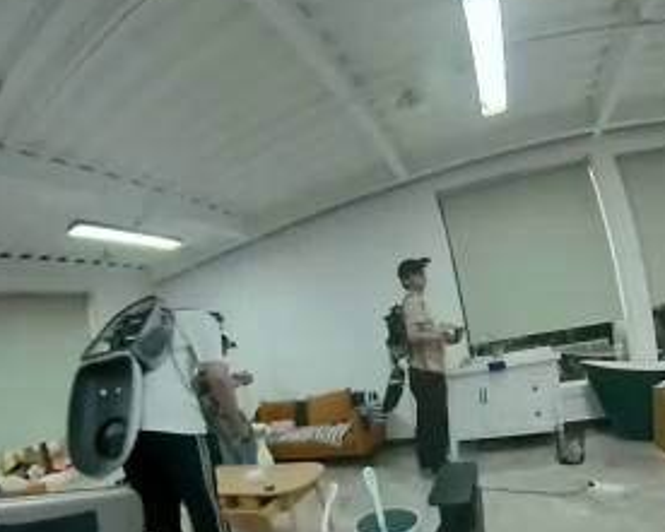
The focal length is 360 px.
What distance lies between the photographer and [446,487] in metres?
0.300

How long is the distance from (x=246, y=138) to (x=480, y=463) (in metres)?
3.142

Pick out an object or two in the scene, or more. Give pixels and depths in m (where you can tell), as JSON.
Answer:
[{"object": "dark fixture", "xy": [456, 523], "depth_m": 0.300}, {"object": "toothbrush", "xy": [372, 492]}]

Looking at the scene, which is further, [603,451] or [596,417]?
[596,417]

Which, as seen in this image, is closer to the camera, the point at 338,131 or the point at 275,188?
the point at 338,131

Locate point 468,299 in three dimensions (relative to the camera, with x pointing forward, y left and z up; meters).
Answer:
(3.540, -1.345, -0.291)

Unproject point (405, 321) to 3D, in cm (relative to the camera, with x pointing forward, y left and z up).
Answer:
(257.1, -52.6, -38.0)

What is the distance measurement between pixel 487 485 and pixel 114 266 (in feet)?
16.111

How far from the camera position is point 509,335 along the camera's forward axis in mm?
3326

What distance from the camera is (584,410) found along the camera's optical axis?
2.729 meters

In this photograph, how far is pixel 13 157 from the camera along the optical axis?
2.015 meters

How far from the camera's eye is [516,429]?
2.594 meters

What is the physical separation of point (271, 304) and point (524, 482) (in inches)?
126.58

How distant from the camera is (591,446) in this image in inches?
88.99

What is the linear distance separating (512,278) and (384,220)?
4.603 feet

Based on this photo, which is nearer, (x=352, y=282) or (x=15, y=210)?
(x=15, y=210)

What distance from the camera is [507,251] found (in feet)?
11.401

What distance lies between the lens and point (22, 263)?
134.89 inches
